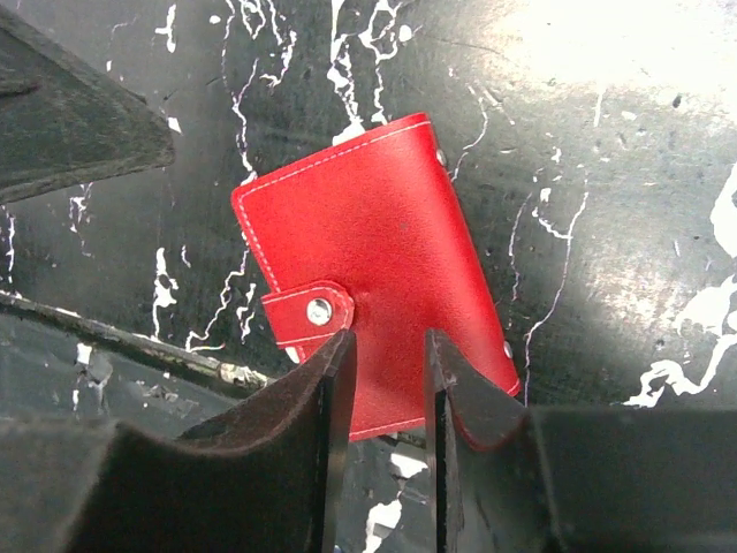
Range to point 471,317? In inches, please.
6.7 inches
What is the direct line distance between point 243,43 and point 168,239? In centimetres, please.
8.6 centimetres
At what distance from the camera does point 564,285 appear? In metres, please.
0.175 metres
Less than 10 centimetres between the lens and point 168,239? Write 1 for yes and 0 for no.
0
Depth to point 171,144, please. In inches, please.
5.8 inches
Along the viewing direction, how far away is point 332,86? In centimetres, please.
18.3 centimetres
